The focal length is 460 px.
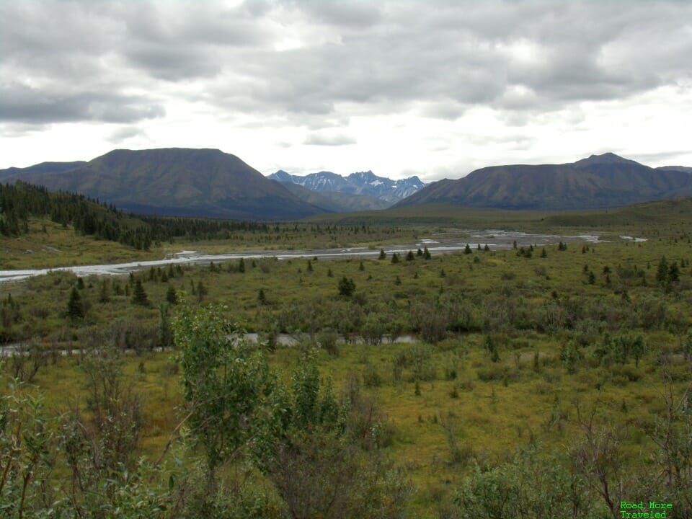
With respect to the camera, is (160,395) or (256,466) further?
(160,395)

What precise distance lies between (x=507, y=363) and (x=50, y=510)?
20011mm

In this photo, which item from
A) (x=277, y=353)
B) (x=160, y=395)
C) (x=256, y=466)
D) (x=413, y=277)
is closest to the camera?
(x=256, y=466)

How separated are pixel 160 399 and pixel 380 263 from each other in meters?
47.1

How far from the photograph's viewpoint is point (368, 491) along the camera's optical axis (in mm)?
8984

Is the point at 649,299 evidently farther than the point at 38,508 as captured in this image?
Yes

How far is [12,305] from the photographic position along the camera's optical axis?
3522 centimetres

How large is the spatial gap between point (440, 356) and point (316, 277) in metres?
30.1

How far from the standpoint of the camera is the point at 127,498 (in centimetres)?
565

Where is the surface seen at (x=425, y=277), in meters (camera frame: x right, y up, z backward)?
(8.79, -1.95, -50.22)

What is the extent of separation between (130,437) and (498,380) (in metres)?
16.1

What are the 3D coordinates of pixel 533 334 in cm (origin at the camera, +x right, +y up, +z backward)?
(1141, -458, -2764)

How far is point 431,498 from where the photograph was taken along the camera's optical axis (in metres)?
10.7

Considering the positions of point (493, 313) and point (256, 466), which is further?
point (493, 313)

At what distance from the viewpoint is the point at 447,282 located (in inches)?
1811

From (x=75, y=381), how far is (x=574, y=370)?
22.2 metres

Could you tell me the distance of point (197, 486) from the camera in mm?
7320

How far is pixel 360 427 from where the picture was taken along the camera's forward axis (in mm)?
13320

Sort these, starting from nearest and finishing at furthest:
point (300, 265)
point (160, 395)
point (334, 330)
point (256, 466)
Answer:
1. point (256, 466)
2. point (160, 395)
3. point (334, 330)
4. point (300, 265)

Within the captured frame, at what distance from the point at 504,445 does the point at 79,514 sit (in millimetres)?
11344

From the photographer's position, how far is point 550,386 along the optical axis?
713 inches

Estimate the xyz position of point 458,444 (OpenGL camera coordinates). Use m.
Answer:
(3.36, -5.54, -13.63)

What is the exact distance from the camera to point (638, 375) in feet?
62.0
